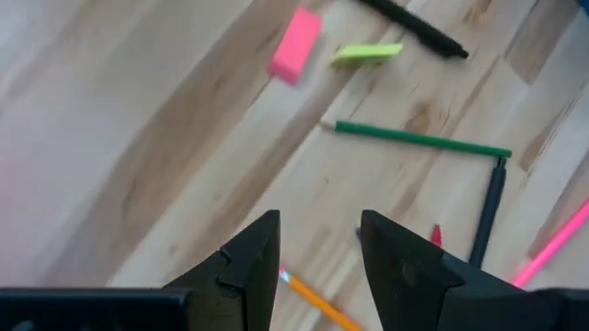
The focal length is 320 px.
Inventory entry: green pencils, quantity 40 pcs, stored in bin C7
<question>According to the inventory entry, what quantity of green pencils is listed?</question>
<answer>40 pcs</answer>
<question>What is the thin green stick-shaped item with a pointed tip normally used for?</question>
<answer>It is normally used for drawing or writing.</answer>
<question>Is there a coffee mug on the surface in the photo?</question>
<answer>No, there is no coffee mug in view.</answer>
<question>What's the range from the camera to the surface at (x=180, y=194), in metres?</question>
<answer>0.21</answer>
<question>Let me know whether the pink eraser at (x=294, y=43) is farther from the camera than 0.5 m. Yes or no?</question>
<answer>No</answer>
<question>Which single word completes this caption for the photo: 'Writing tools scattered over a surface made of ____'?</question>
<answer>Wood</answer>
